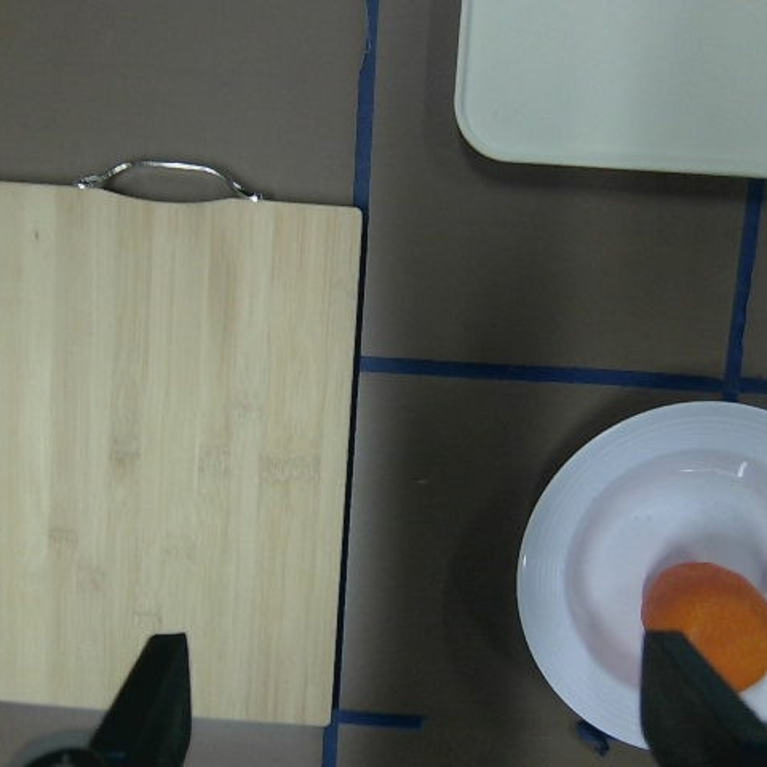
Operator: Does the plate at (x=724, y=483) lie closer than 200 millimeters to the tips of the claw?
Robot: No
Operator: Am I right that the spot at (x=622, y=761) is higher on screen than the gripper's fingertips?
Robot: No
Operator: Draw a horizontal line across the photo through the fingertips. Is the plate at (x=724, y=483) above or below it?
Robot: Above
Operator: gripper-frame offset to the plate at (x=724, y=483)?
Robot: Right by 220 millimeters, down by 38 millimeters, forward by 305 millimeters
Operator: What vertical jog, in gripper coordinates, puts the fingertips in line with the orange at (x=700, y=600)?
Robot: Down by 95 millimeters
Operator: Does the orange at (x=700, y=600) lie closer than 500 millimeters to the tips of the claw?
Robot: Yes
